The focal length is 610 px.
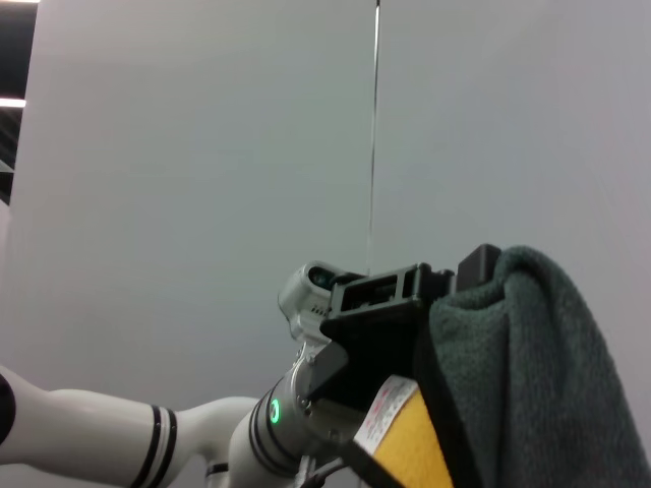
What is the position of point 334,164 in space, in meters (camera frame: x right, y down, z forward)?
(0.002, -0.096, 0.723)

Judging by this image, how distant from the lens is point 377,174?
726mm

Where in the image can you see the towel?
(529, 377)

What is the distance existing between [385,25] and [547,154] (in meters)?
0.254

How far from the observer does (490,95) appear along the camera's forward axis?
761 mm

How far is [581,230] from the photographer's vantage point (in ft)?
2.433

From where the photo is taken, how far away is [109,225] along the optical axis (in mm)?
693

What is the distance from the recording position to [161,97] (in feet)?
2.378

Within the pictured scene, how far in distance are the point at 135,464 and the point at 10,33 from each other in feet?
4.853

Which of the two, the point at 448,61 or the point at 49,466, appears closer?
the point at 49,466

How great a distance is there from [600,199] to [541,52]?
199mm

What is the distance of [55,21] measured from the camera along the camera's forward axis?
74.0cm

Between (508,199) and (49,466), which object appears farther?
(508,199)

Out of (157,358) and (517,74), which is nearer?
(157,358)

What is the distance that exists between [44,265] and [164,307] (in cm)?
13.7

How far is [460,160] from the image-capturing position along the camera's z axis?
0.740 meters

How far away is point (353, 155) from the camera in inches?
28.64

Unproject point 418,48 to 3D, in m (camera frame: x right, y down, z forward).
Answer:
(0.106, -0.244, 0.763)
